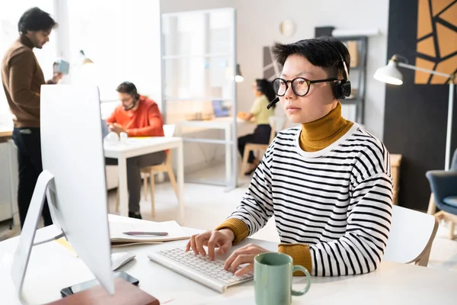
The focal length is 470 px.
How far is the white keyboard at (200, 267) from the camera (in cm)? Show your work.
Opposite edges: (147, 256), (252, 279)
Actual size across the line of sight: about 24.8 cm
Size in pixels = sqrt((252 - 147)^2 + (279 - 256)^2) = 107 px
Distance = focal length * actual size / size in pixels = 470 * 24.8 / 107 = 108.9 cm
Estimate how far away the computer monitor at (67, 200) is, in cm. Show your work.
Opposite edges: (94, 85), (97, 279)
Actual size across the line of sight: about 34.9 cm
Size in pixels = sqrt((97 - 94)^2 + (279 - 85)^2) = 194 px
Distance = focal length * actual size / size in pixels = 470 * 34.9 / 194 = 84.6 cm
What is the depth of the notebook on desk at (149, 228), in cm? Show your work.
Opposite edges: (110, 235), (188, 233)
Actual size across the line of sight: about 22.9 cm
Size in pixels = sqrt((188 - 110)^2 + (235 - 233)^2) = 78 px
Distance = focal length * actual size / size in pixels = 470 * 22.9 / 78 = 138.0 cm
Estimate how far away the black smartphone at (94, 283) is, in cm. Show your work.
Opposite edges: (60, 291), (137, 278)
Actual size across the line of sight: about 16.9 cm
Size in pixels = sqrt((137 - 60)^2 + (291 - 278)^2) = 78 px
Distance = focal length * actual size / size in pixels = 470 * 16.9 / 78 = 101.8 cm
